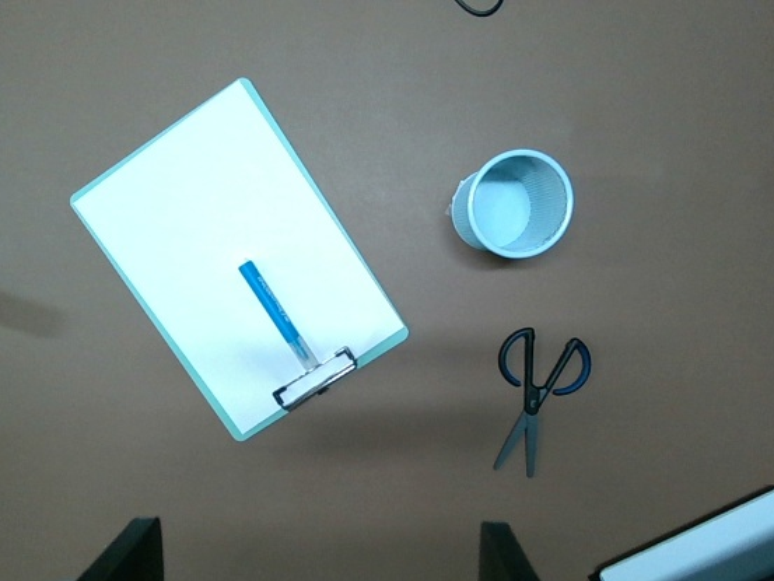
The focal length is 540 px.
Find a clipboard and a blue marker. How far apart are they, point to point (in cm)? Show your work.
Clipboard: at (216, 195), depth: about 54.9 cm
Blue marker: at (251, 273), depth: about 55.0 cm
Difference across the image: about 8.8 cm
Depth difference = 55.0 - 54.9 = 0.1 cm
Straight-line distance = sqrt(difference across the image^2 + depth difference^2) = sqrt(8.8^2 + 0.1^2) = 8.8 cm
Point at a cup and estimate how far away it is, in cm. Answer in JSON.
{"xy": [512, 209], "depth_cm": 54.4}
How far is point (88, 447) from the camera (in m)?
0.59
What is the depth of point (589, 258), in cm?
55.8
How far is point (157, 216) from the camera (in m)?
0.55
